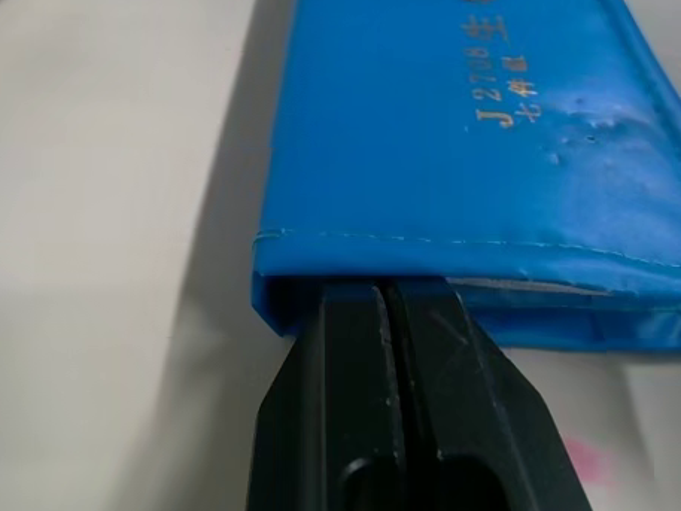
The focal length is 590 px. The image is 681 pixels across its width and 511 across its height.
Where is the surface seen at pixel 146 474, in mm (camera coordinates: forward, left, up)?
(92, 30, -34)

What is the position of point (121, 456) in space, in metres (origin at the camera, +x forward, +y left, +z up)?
(0.094, 0.035, -0.032)

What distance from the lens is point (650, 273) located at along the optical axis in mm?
90

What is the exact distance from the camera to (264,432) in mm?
67

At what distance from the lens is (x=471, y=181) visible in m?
0.099

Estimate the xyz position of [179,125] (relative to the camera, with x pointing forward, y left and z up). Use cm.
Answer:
(14.2, 4.0, 3.2)

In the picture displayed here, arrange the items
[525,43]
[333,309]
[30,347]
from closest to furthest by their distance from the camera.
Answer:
[333,309]
[30,347]
[525,43]

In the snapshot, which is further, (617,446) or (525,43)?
(525,43)

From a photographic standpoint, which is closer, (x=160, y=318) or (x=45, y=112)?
(x=160, y=318)

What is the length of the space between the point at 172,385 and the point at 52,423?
0.020 metres

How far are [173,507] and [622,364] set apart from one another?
0.084 m

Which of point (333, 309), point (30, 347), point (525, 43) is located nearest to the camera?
point (333, 309)

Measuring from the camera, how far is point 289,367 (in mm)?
75

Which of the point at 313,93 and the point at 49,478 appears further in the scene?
the point at 313,93

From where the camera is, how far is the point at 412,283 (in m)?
0.087

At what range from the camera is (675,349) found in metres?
0.114

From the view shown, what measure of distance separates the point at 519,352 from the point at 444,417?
0.051 meters

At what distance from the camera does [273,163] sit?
0.103 m

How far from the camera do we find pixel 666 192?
0.102m

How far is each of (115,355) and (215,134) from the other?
0.198 feet

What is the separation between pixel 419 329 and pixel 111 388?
57mm

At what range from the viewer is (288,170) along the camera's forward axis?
0.332 feet
